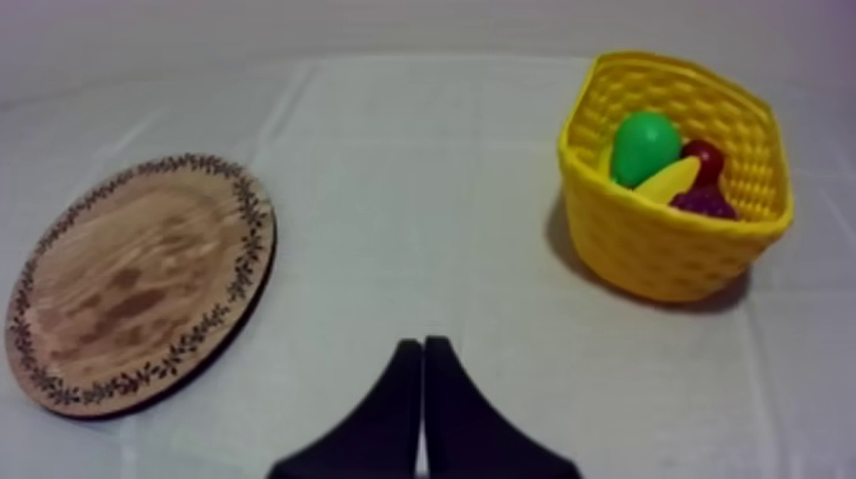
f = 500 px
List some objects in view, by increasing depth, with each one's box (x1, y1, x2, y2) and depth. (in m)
1. yellow woven basket: [558, 52, 794, 302]; 0.310 m
2. red toy fruit: [670, 186, 738, 220]; 0.352 m
3. round wooden board: [5, 154, 275, 418]; 0.381 m
4. yellow toy banana: [634, 157, 701, 204]; 0.382 m
5. red toy fruit: [680, 139, 725, 187]; 0.398 m
6. green toy fruit: [611, 112, 681, 189]; 0.401 m

